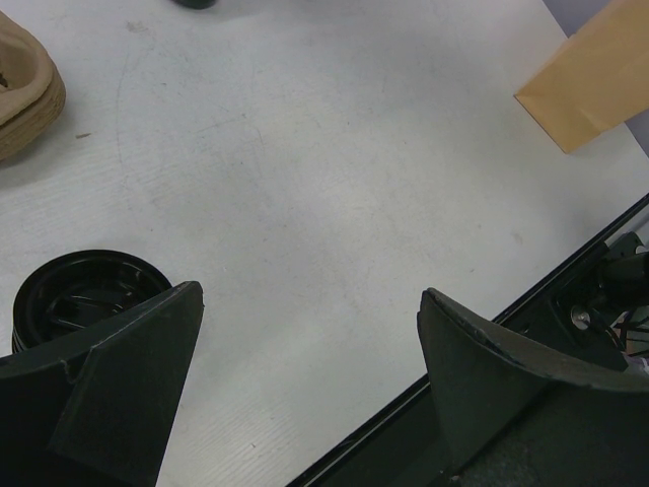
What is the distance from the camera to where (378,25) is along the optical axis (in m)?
0.500

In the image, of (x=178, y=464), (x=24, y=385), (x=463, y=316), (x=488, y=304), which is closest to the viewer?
(x=24, y=385)

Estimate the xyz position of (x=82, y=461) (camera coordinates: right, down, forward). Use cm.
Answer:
(-4.8, 4.2, 7.8)

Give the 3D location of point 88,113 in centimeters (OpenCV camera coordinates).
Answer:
(-20.8, -12.0, 35.2)

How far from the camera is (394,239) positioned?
16.66 inches

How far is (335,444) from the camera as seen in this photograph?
348mm

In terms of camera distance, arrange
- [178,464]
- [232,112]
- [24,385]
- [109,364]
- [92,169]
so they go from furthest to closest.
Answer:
[232,112], [92,169], [178,464], [109,364], [24,385]

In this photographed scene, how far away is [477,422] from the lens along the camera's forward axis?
0.300 ft

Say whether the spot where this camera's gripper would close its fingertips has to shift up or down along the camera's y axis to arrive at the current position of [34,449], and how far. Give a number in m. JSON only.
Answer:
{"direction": "down", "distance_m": 0.017}

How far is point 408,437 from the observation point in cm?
37.2

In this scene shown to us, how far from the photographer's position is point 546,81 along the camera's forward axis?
1.688 ft

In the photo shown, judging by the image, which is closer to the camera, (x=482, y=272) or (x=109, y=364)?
(x=109, y=364)

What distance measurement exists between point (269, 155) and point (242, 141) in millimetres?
29

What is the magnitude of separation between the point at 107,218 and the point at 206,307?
4.39 inches

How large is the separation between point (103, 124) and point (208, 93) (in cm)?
10.2

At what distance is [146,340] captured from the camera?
0.105 metres

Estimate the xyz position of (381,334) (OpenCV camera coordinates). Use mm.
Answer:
(58, 84, 390)

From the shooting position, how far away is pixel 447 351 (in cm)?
11.4

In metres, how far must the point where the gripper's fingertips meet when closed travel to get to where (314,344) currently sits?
0.227

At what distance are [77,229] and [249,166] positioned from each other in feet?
0.523

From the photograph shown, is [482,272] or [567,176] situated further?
[567,176]

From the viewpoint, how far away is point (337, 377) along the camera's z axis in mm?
364

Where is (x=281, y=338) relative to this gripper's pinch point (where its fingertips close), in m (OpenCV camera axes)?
(-0.032, 0.063, 0.207)

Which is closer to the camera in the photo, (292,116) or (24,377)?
(24,377)

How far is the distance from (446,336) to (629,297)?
1.536 feet

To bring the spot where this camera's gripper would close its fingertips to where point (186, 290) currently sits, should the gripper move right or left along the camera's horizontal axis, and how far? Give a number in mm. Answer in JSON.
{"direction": "left", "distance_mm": 41}

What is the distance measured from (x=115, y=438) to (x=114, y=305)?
0.651ft
